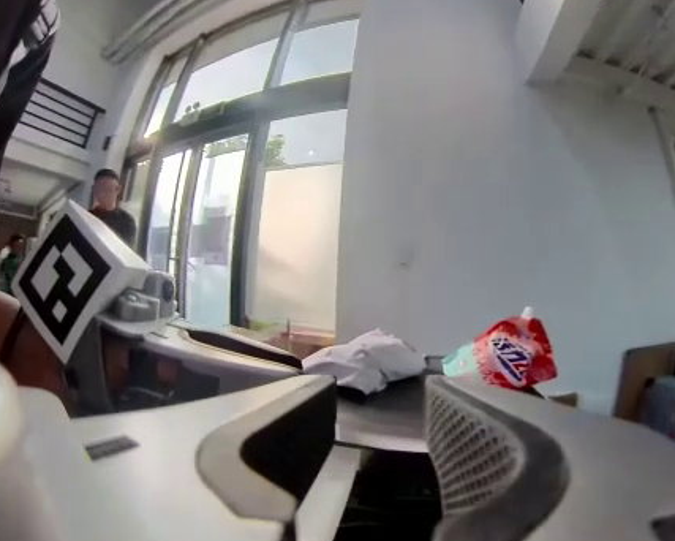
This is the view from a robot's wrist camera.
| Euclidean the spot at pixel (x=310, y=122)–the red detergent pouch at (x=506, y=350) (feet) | 6.9 |
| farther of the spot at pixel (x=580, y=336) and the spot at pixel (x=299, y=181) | spot at pixel (x=299, y=181) |
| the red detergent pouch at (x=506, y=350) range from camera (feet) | 1.5 |
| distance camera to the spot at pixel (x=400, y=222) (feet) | 4.0 |
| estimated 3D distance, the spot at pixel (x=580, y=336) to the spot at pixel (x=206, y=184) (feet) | 10.3 |
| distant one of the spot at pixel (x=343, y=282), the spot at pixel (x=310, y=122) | spot at pixel (x=310, y=122) |
